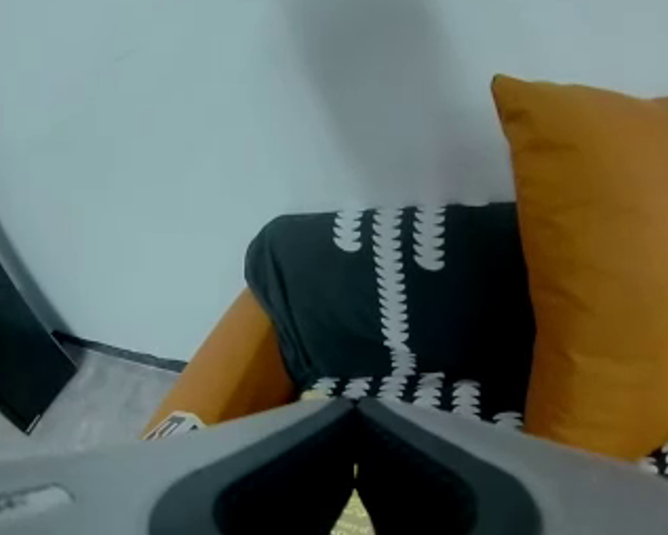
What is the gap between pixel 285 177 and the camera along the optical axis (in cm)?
54.0

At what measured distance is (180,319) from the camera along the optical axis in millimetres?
907

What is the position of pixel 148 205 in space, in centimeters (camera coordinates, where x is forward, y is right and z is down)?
(67.3, -42.7, -13.6)

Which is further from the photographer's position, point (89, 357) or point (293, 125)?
point (89, 357)

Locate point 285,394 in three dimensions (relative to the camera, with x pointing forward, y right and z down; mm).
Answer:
(609, -96, 250)

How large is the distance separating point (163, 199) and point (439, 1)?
63.8 cm

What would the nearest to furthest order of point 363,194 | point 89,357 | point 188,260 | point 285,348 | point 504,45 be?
1. point 504,45
2. point 363,194
3. point 285,348
4. point 188,260
5. point 89,357

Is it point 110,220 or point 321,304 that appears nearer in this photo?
point 321,304

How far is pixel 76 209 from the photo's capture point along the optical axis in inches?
30.02

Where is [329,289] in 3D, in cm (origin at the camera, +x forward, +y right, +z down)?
(54.1, -0.7, 3.8)

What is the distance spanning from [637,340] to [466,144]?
338 millimetres

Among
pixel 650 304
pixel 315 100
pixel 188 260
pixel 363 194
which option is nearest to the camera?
pixel 650 304

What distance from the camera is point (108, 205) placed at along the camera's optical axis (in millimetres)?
712

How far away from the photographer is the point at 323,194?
53.9 centimetres

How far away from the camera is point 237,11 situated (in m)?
0.391

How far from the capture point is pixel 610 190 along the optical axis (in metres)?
0.237

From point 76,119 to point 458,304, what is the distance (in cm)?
89.3

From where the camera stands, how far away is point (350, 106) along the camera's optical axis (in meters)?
0.439

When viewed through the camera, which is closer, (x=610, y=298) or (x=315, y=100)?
(x=610, y=298)

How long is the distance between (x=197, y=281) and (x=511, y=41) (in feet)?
2.642

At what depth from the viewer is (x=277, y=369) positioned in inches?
22.79

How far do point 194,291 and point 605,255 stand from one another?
2.756 ft

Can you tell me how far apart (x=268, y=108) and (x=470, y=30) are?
0.325 m
